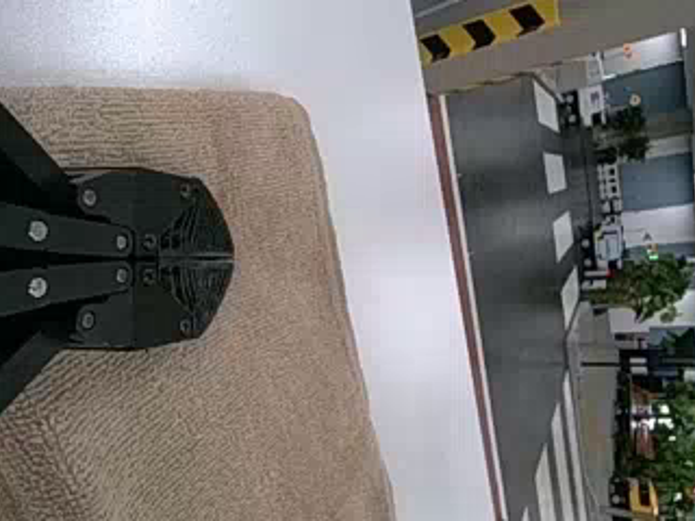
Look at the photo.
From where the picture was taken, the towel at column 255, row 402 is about 0.7 ft away.
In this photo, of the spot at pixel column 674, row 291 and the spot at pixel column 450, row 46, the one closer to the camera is the spot at pixel column 450, row 46.
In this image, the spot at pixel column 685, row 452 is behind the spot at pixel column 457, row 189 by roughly 19.0 ft.
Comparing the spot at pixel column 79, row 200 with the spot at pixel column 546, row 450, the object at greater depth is the spot at pixel column 546, row 450.
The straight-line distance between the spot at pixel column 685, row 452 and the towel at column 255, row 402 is 38.0 ft.
